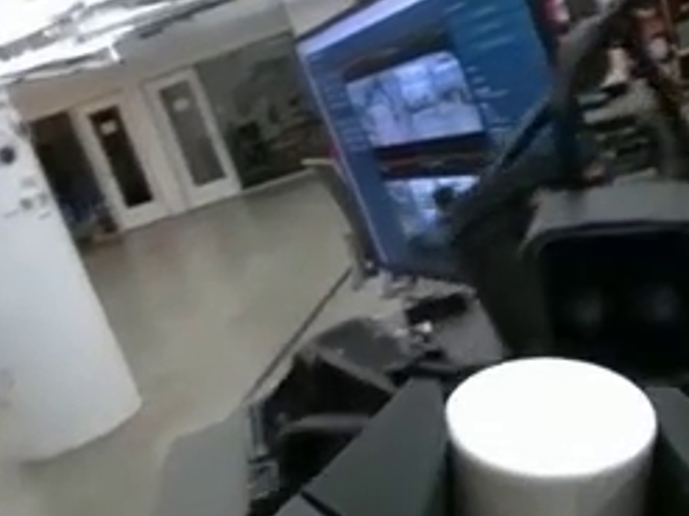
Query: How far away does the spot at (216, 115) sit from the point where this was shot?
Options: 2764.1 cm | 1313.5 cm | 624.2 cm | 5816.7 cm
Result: 624.2 cm
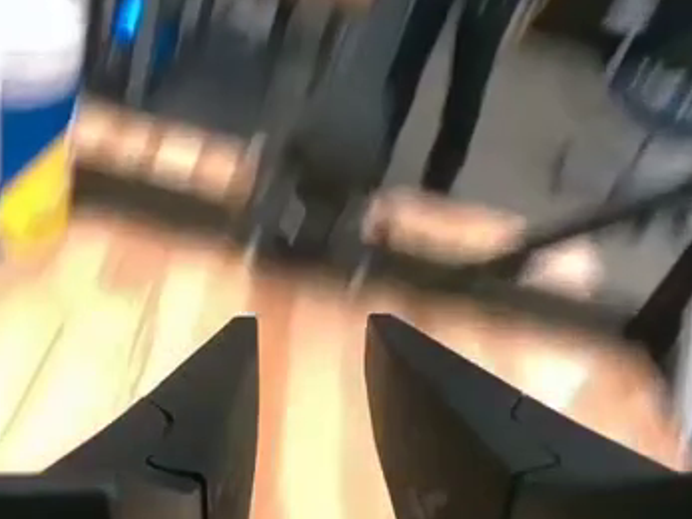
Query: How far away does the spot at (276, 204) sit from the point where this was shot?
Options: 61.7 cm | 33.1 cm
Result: 61.7 cm
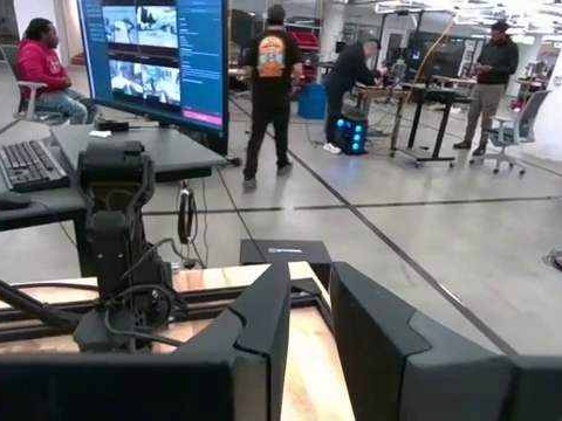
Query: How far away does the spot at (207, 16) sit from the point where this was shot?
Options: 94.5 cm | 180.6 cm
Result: 94.5 cm
